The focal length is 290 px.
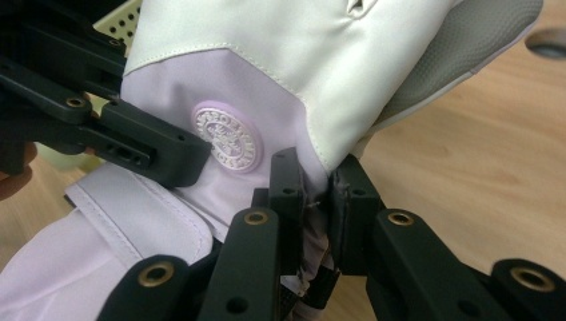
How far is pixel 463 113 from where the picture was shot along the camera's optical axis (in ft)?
0.833

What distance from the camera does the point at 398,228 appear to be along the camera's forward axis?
0.067m

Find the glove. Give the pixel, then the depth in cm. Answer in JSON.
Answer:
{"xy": [294, 66], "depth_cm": 8.8}

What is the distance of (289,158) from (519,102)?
258mm

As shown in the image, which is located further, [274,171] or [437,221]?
[437,221]

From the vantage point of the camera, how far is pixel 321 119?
0.298 ft

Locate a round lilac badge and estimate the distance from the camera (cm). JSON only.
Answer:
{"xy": [226, 137], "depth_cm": 10.1}

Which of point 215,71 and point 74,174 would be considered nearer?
point 215,71

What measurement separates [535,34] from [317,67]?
0.330m

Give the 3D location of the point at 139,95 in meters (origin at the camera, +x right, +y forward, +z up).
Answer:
(-0.050, 0.101, 0.023)

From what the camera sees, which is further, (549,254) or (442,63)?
(549,254)

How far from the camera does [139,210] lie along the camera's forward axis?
110 millimetres

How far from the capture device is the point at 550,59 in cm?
26.5

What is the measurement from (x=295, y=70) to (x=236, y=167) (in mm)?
40

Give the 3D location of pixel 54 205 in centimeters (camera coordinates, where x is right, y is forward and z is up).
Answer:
(-23.2, 29.3, -4.6)

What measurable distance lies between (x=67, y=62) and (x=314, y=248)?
0.134 metres

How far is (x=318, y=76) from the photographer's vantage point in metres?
0.088

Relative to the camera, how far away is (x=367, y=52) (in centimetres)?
7.9

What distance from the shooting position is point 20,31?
0.120 meters
